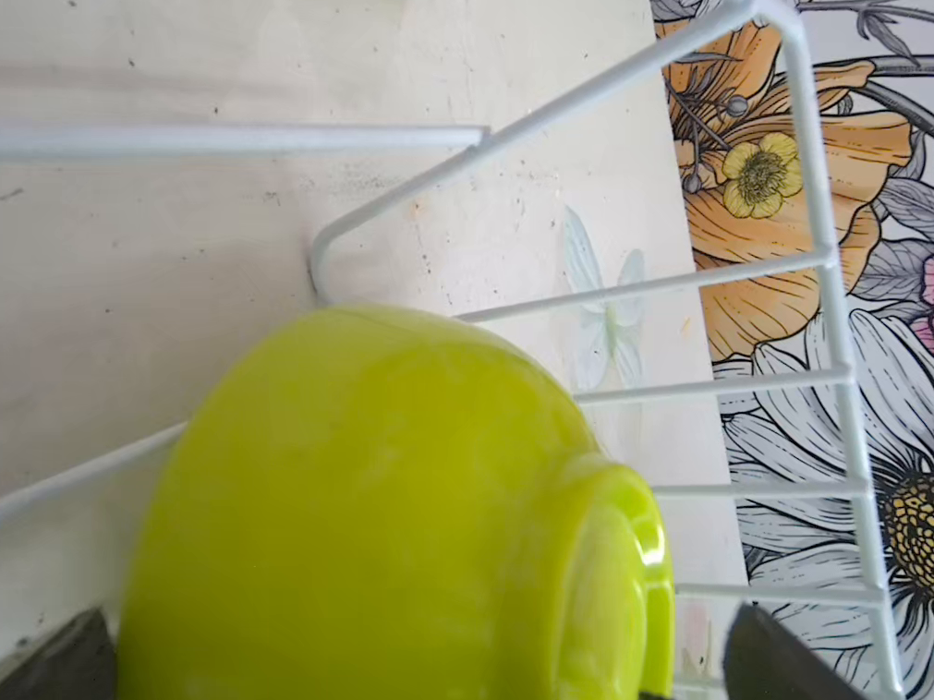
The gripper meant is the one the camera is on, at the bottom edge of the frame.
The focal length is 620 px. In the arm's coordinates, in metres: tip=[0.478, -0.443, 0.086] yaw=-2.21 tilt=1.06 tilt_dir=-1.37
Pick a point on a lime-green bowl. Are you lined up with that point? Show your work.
Lime-green bowl: at (400, 617)
Spot straight below the gripper: (418, 654)
Offset right in the image ≈ -0.013 m
Offset up in the image ≈ 0.008 m
Image right, in the arm's axes = (cos(yaw), sin(yaw)) = (cos(-2.21), sin(-2.21)) = (-0.597, -0.803)
Image up, in the arm's axes = (-sin(yaw), cos(yaw)) = (0.803, -0.597)
Move = offset right × image right + offset up × image up = -0.013 × (-0.597, -0.803) + 0.008 × (0.803, -0.597) = (0.014, 0.006) m
Target = tip + move = (0.478, -0.443) + (0.014, 0.006) = (0.492, -0.437) m
Distance to move = √(0.014² + 0.006²) = 0.015 m
Lined up (within 0.02 m)? 0.015 < 0.02, so yes
